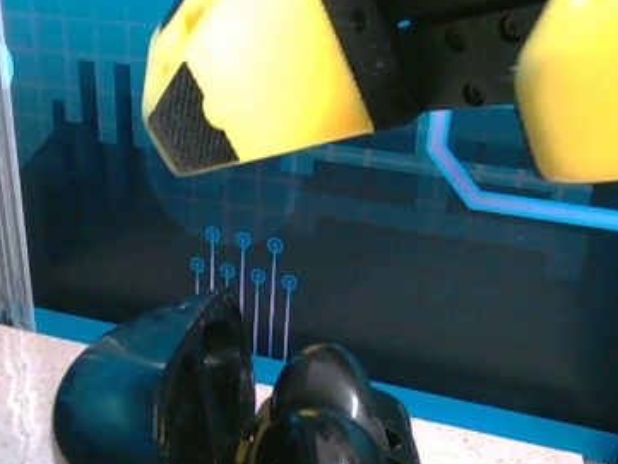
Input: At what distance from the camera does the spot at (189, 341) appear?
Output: About 6.8 centimeters from the camera.
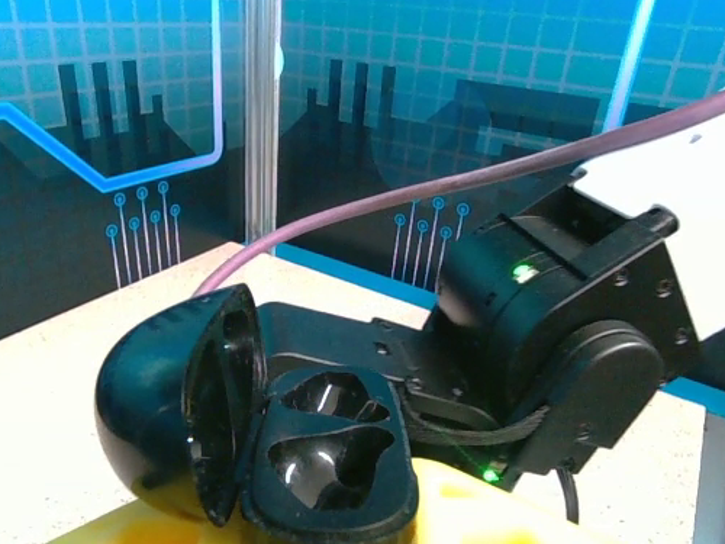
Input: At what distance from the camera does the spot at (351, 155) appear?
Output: About 85.2 centimeters from the camera.
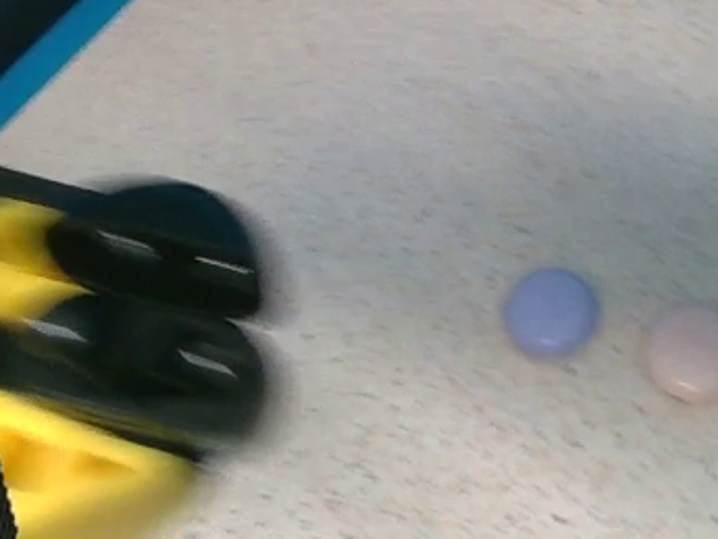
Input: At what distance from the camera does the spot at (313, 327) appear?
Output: About 49.5 centimeters from the camera.
